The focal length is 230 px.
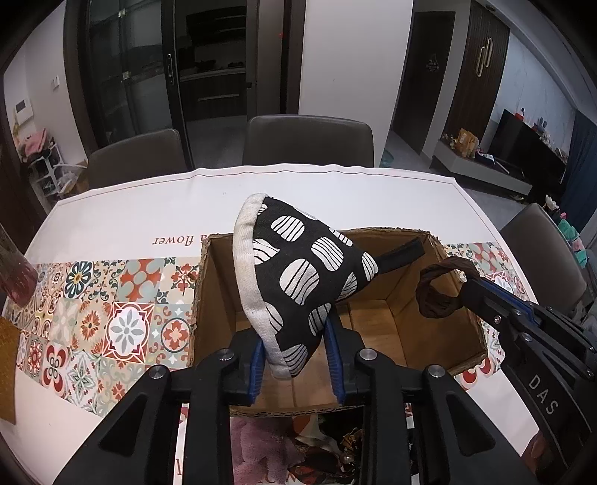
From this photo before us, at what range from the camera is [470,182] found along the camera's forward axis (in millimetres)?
2058

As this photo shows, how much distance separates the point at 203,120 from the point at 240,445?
12.032ft

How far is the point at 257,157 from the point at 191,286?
1.358 ft

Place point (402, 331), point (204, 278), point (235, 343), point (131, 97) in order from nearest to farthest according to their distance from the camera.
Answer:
point (235, 343)
point (204, 278)
point (402, 331)
point (131, 97)

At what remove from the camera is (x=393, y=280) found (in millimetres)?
289

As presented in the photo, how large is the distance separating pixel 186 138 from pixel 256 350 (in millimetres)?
1638

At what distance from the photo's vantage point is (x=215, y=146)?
2171 millimetres

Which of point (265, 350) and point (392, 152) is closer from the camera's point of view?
point (265, 350)

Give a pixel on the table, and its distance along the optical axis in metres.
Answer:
(149, 202), 0.472 metres

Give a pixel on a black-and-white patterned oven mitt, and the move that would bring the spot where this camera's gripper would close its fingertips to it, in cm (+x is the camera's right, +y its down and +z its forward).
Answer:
(299, 284), offset (0.2, -2.2, -3.3)

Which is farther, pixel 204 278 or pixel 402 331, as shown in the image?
pixel 402 331

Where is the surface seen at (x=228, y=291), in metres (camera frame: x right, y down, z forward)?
(-0.078, 0.044, 0.255)

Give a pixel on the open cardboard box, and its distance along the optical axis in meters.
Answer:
(208, 297), 0.184 meters

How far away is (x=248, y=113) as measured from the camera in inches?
53.83

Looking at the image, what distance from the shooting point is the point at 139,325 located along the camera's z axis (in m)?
0.285

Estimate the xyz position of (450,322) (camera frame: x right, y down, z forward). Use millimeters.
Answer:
(159, 70, 190)

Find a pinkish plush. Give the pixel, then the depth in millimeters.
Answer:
[253, 448], 162 millimeters

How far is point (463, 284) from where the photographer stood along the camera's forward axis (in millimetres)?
123

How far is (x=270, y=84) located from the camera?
3.783 feet

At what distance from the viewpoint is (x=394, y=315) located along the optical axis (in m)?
0.308

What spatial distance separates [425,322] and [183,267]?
37.3 centimetres
